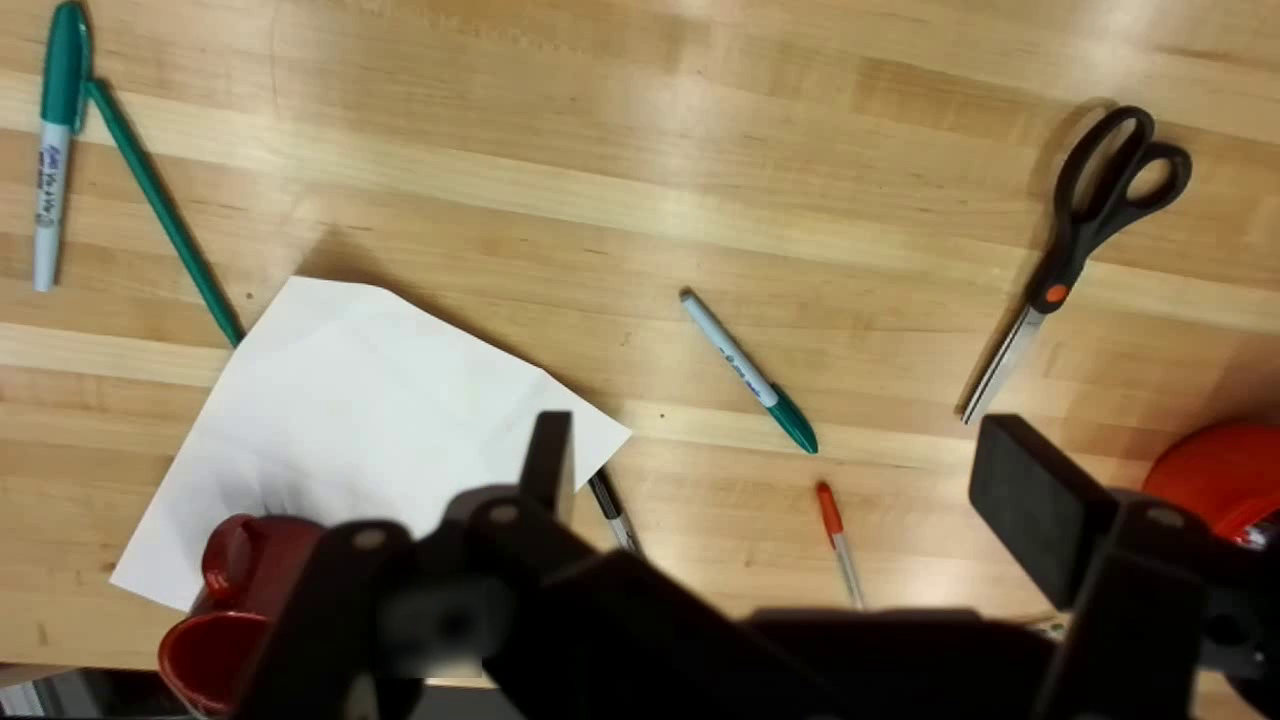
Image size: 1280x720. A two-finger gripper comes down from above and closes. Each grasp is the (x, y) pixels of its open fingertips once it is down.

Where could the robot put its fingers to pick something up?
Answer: [[1013, 257], [1107, 252]]

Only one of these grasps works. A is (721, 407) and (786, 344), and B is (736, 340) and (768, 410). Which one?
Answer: A

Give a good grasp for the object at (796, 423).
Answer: [[731, 390], [774, 360]]

